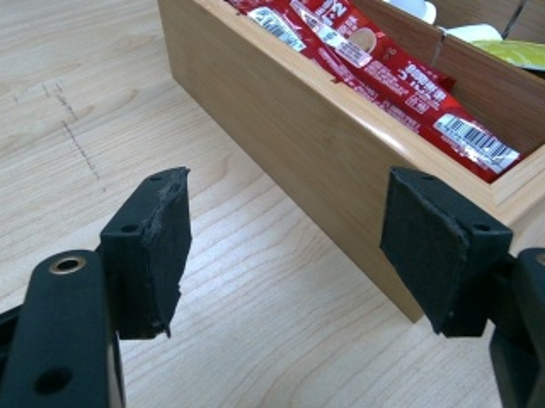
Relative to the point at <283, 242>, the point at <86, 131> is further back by 4.6 centimeters.
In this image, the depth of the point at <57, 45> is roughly 29.6 centimeters.
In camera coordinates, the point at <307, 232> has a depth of 19.0 centimeters.
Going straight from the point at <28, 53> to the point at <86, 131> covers 11.9 centimeters.
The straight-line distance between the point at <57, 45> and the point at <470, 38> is 30.2 centimeters.
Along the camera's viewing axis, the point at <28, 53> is 28.7 centimeters out.
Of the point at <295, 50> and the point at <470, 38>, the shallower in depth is the point at <295, 50>.
